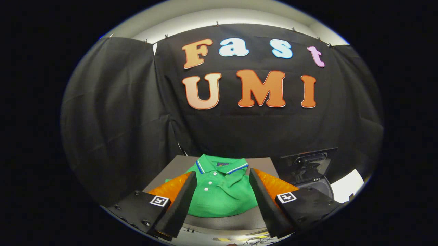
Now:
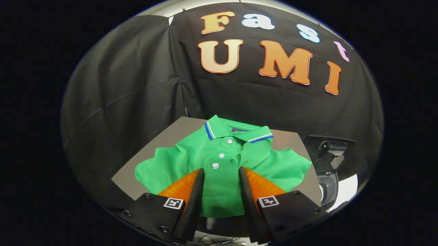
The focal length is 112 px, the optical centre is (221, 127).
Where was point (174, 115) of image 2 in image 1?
[169, 151]
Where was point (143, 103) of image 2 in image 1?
[140, 140]
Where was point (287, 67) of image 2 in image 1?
[262, 94]
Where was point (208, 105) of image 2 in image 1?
[198, 138]
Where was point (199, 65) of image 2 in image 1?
[185, 102]
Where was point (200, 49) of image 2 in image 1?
[184, 85]
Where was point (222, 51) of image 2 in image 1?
[204, 86]
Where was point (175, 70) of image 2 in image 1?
[165, 107]
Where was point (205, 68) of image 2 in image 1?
[191, 105]
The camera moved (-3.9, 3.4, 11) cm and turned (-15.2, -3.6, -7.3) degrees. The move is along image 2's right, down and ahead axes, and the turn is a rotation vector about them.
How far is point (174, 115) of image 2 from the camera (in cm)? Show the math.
In image 1: (169, 151)
Lens distortion: too large to triangulate
Depth ≈ 93.8 cm
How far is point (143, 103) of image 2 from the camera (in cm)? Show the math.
In image 1: (140, 140)
Lens distortion: too large to triangulate
Depth ≈ 64.5 cm
